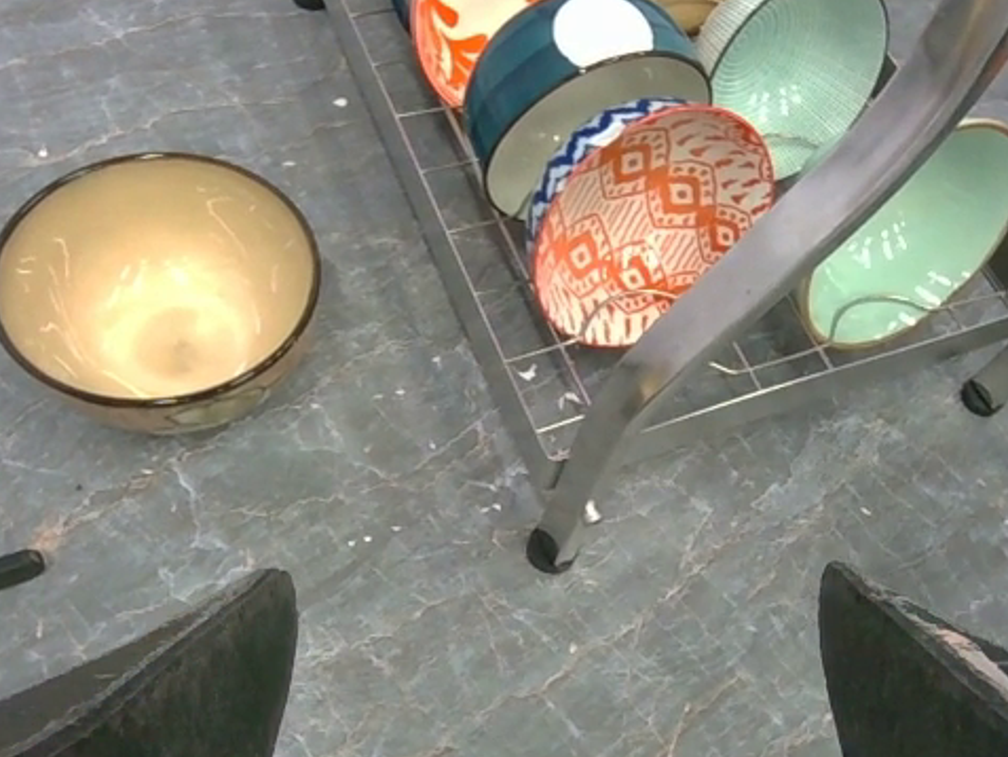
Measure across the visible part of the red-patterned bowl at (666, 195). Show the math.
True size ≈ 11.6 cm
Opposite edges: (543, 314), (743, 119)
Size in pixels = √((743 − 543)² + (314 − 119)²) = 279 px
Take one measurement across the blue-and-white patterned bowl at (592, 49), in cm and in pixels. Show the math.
True size ≈ 9.8 cm
Opposite edges: (472, 143), (673, 21)
Size in pixels = √((673 − 472)² + (143 − 21)²) = 235 px
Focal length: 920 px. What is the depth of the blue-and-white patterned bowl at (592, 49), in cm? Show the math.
Distance from the camera = focal length × true size ÷ size in pixels = 920 × 9.8 ÷ 235 = 38.4 cm
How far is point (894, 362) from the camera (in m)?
0.48
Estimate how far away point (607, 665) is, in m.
0.40
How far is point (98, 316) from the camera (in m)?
0.41
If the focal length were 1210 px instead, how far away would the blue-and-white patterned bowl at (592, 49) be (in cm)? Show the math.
Distance from the camera = focal length × true size ÷ size in pixels = 1210 × 9.8 ÷ 235 = 50.5 cm
